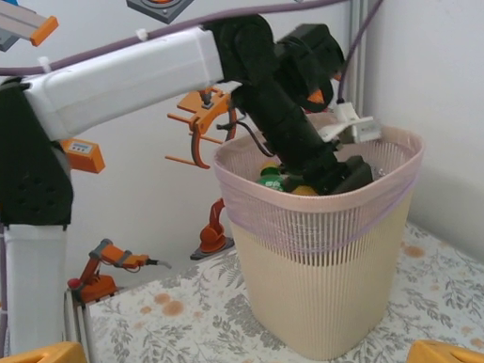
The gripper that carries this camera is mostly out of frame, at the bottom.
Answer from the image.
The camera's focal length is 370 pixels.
The distance separating the bin at (329, 263) from the fingertips is thirty-seven centimetres.
